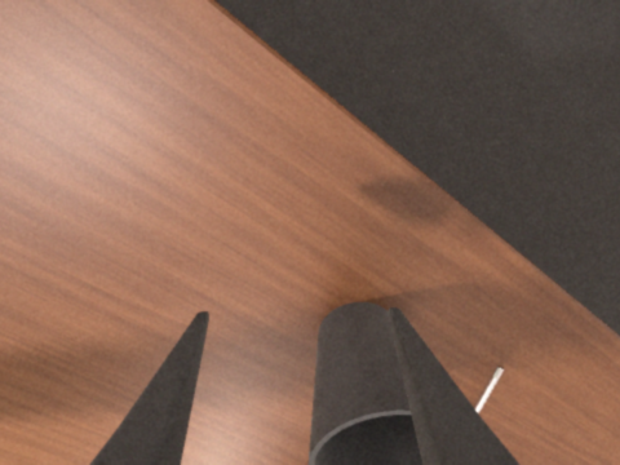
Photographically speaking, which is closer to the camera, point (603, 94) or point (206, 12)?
point (206, 12)

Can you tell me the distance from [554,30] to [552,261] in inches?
24.57

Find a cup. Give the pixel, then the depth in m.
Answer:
[359, 393], 0.180 m

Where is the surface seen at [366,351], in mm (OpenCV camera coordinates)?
(32, 70, 207)

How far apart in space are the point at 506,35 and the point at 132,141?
0.885 m

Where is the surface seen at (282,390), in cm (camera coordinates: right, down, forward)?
(-2.4, 13.3, 29.7)

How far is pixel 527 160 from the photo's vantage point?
930mm

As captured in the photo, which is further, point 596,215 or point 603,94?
point 596,215

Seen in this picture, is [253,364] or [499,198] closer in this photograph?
[253,364]

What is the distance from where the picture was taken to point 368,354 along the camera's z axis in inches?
8.05

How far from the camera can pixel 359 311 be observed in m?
0.246

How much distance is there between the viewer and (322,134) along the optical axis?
20.3 cm

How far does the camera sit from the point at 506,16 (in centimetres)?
77.9

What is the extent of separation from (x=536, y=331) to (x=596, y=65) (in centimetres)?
86.2

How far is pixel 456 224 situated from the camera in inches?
9.23

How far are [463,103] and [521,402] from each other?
72.4cm

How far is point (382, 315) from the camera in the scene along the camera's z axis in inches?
9.74

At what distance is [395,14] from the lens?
30.06 inches
